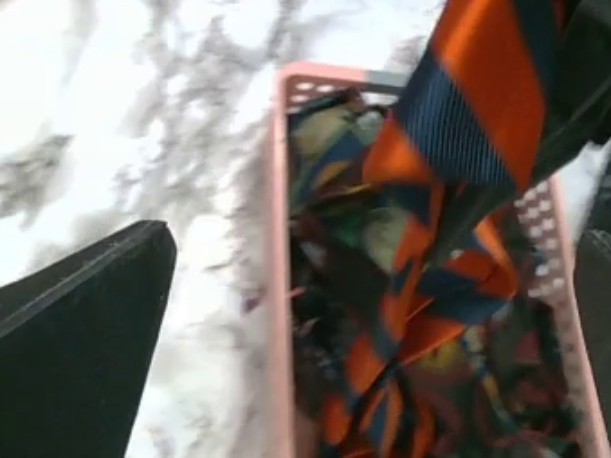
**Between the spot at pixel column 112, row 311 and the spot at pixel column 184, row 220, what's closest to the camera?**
the spot at pixel column 112, row 311

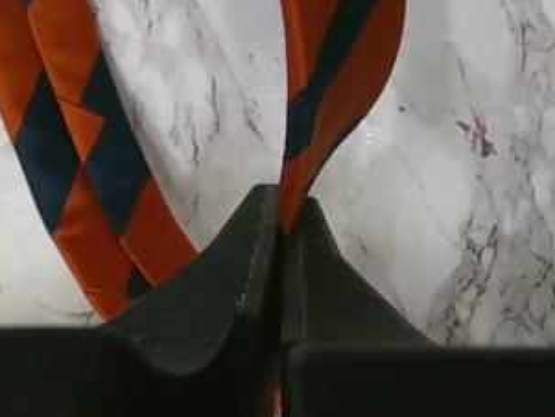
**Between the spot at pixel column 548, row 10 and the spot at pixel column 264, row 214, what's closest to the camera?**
the spot at pixel column 264, row 214

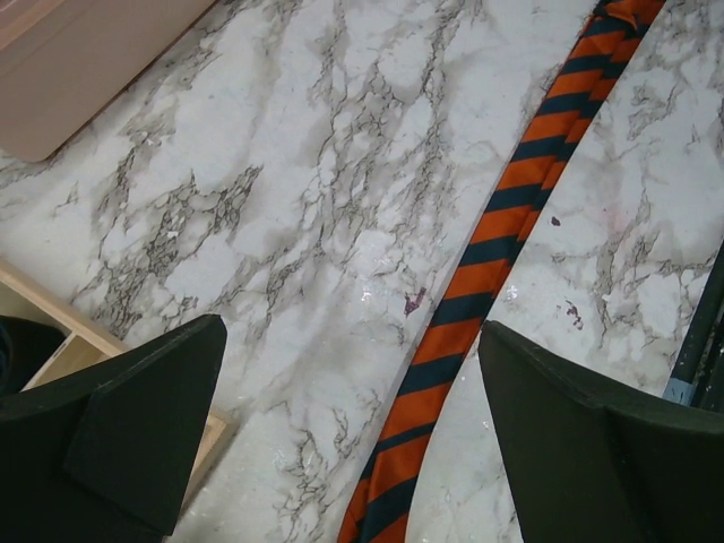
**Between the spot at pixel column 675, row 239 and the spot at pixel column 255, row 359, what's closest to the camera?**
the spot at pixel column 255, row 359

